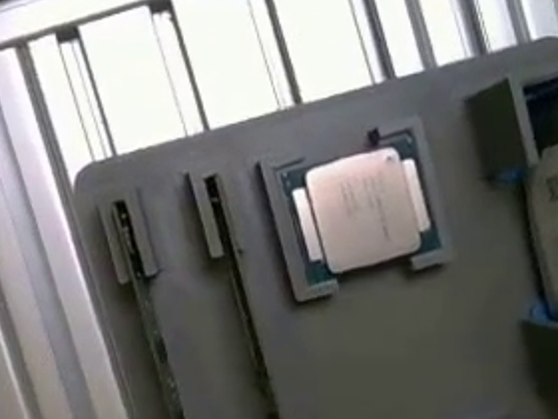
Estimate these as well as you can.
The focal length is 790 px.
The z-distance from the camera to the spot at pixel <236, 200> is 32.1 centimetres.
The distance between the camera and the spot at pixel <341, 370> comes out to 32.3 centimetres.
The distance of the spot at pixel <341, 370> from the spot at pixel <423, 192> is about 7.7 centimetres.
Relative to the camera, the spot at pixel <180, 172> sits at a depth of 32.0 centimetres.
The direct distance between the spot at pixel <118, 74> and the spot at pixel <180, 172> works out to 4.9 centimetres.
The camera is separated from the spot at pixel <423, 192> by 32.2 centimetres.
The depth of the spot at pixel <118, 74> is 32.6 centimetres.
